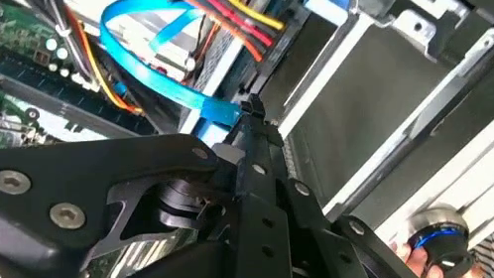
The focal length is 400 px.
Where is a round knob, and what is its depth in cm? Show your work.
Location: (437, 233)
Endpoints: (423, 209), (460, 274)
Size in the image = sqrt((460 - 423)**2 + (274 - 209)**2) = 75 px
Physical size ~ 7.3 cm
Depth = focal length * physical size / size in the image = 400 * 7.3 / 75 = 38.9 cm
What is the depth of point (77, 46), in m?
0.244
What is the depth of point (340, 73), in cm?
29.5
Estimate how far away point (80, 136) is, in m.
0.347
